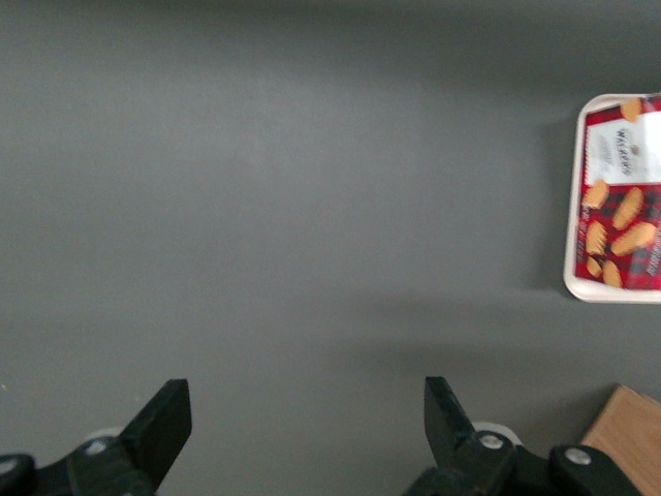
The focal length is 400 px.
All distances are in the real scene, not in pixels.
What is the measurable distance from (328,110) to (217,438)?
0.492 metres

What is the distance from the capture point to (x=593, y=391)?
55.5 cm

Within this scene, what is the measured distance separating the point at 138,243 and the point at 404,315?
380 mm

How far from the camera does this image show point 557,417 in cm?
56.2

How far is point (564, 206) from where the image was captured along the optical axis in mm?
525

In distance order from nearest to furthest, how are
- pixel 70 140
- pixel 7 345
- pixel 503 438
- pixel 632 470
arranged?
pixel 503 438, pixel 632 470, pixel 70 140, pixel 7 345

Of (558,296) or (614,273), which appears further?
(558,296)

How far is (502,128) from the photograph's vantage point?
20.31 inches

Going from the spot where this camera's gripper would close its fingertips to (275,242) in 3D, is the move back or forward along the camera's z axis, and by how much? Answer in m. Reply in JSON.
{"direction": "forward", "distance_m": 0.382}

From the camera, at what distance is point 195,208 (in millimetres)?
544

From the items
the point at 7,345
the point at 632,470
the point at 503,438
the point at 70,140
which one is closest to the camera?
the point at 503,438

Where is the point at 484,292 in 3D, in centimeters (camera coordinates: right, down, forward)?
(20.6, 5.4, 54.3)

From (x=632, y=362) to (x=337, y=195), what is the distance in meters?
0.466

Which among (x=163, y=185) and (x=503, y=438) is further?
(x=163, y=185)

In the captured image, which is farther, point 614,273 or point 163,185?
point 163,185

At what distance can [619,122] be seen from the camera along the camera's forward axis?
47.2 cm

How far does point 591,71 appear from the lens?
503 millimetres

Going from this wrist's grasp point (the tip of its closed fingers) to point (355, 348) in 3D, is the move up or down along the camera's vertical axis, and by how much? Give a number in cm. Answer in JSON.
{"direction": "down", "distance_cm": 8.1}

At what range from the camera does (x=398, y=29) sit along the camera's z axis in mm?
506

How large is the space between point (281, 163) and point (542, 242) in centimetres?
36.4

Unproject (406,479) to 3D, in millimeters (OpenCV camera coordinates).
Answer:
(107, 331, 582)

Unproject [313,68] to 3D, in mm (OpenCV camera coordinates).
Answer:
(-26, -239, 516)

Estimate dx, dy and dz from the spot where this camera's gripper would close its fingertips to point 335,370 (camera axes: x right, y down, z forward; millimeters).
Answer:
(15, 113, 402)

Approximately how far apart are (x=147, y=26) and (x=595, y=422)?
810mm

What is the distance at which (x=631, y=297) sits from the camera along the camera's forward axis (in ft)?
1.757

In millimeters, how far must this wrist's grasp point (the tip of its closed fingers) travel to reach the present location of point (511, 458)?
86

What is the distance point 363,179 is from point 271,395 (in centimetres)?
33.1
